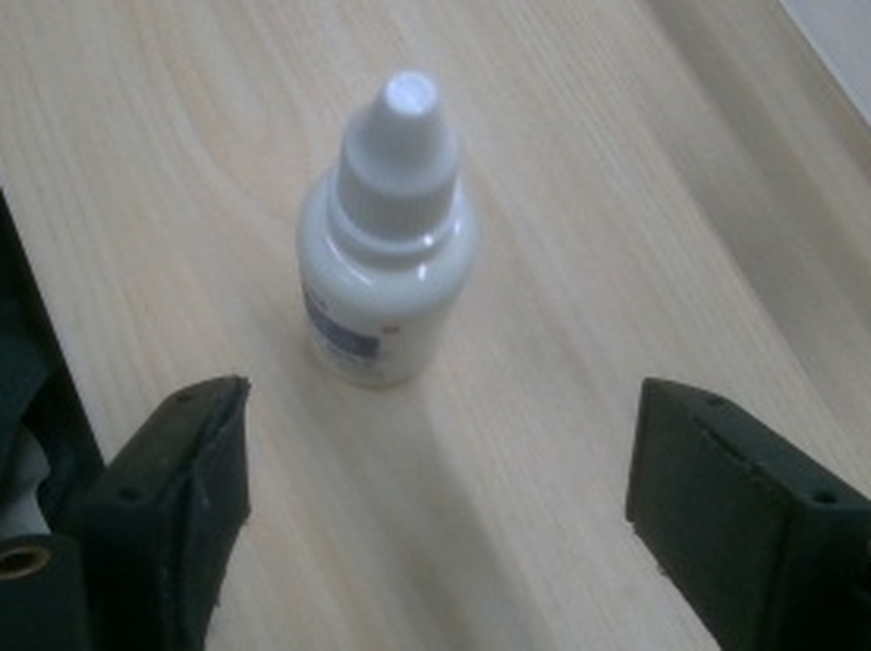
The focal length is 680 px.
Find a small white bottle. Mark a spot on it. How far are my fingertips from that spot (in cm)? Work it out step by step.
Where the fingertips would meet: at (429, 429), depth ≈ 11.2 cm
Small white bottle: at (388, 228), depth ≈ 10.3 cm
Ahead = object depth − fingertip depth = 10.3 − 11.2 = -0.9 cm
Right of the fingertips ≈ -0.7 cm
Down from the fingertips ≈ -3.1 cm
Distance = √(ahead² + right² + down²) = √((-0.9)² + (-0.7)² + (-3.1)²) = 3.3 cm
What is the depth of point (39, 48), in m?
0.17
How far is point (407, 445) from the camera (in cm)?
15.5
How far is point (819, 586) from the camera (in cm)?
6.9
